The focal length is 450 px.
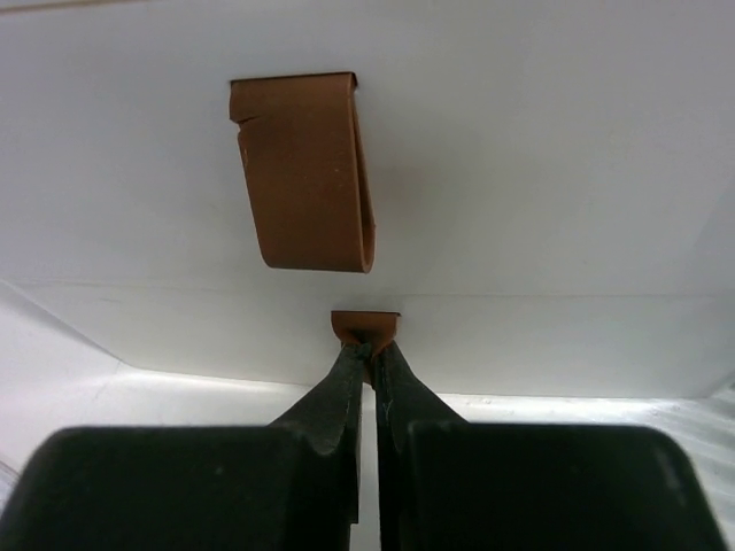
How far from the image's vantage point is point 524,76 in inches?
2.80

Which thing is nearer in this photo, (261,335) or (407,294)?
(407,294)

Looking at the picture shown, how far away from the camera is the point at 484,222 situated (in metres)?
0.099

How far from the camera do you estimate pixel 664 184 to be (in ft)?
0.281

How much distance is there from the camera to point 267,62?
74 millimetres

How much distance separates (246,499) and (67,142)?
0.094m

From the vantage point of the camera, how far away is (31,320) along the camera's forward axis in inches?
8.93

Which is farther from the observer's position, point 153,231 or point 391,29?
point 153,231

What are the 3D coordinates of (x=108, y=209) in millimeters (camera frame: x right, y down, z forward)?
(-65, -17, 111)

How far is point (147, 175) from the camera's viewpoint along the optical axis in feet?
0.324

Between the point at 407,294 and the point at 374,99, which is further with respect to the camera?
the point at 407,294

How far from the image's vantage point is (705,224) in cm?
9.3

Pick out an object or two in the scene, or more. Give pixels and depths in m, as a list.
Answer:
- larger brown handle [308,172]: 0.082 m

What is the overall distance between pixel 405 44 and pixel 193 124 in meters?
0.043

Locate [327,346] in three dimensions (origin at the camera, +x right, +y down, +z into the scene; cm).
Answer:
(-1.6, 2.4, 16.0)

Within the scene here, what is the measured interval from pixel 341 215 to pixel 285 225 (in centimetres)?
1.2

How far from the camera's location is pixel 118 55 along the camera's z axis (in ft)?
0.249
